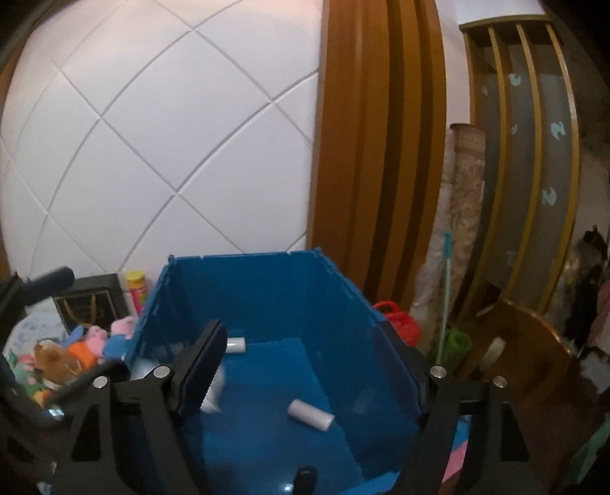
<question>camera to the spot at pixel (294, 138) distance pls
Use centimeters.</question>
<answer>About 70.6 cm.</answer>
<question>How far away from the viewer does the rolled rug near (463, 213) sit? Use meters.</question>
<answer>About 0.838 m.</answer>
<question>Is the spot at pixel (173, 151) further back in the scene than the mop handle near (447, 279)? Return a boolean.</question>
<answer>False</answer>
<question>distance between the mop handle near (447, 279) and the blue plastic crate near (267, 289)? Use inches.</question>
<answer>About 30.9 in.</answer>
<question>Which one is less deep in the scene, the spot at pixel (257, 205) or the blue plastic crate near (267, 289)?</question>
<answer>The blue plastic crate near (267, 289).</answer>
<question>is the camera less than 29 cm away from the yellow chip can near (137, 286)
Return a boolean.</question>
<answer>False</answer>
